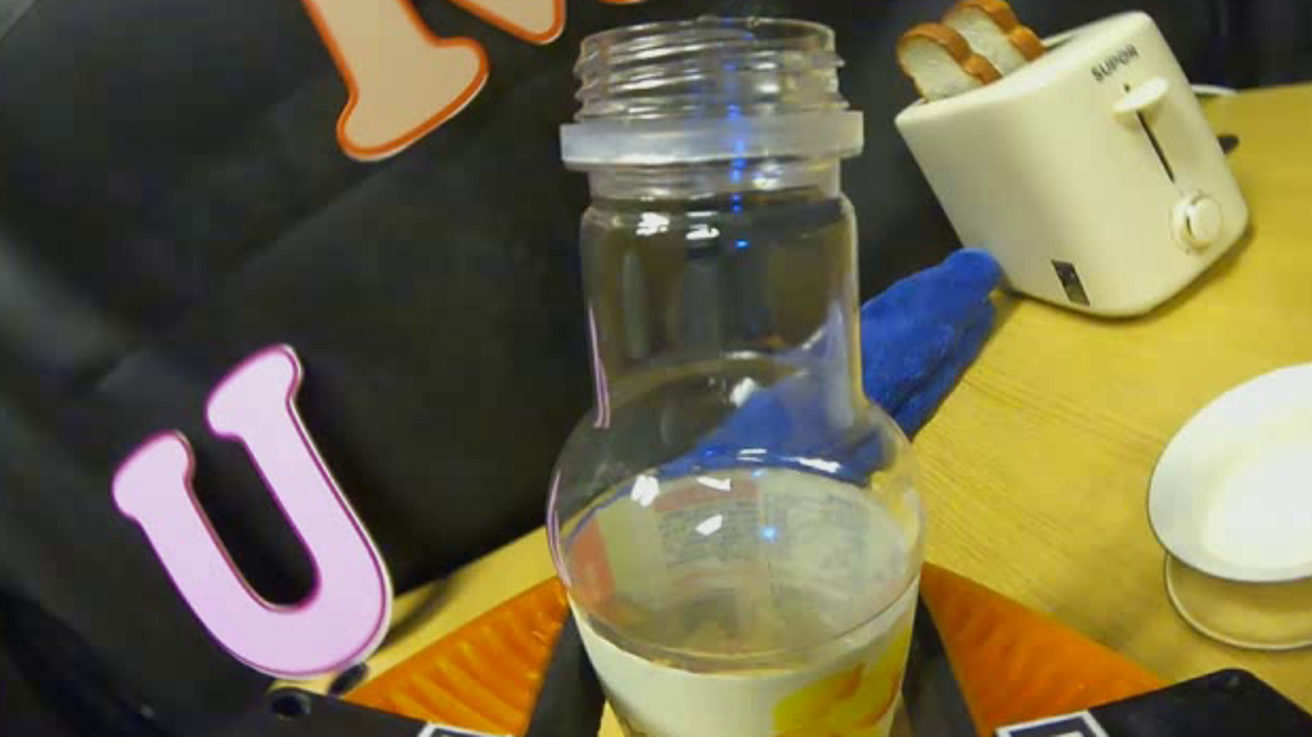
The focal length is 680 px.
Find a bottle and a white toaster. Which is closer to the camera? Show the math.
Bottle: at (737, 492), depth ≈ 8.1 cm
White toaster: at (1076, 168), depth ≈ 30.9 cm
Depths: 8.1 < 30.9
Closer: bottle
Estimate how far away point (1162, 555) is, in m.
0.179
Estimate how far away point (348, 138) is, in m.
0.427
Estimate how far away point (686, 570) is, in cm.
7.9
